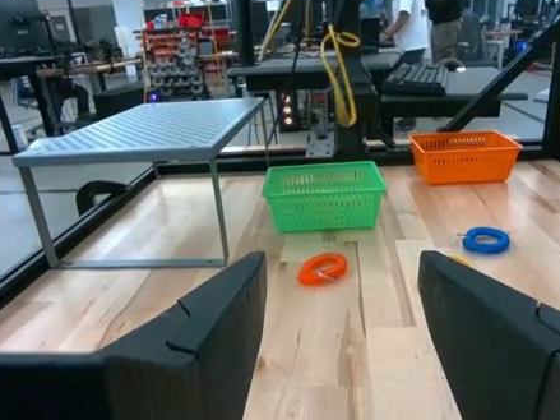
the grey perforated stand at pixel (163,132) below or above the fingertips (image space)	above
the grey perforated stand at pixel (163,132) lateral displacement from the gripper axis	7 inches to the left
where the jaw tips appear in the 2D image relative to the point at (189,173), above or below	below
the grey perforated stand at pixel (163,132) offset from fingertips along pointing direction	15 inches
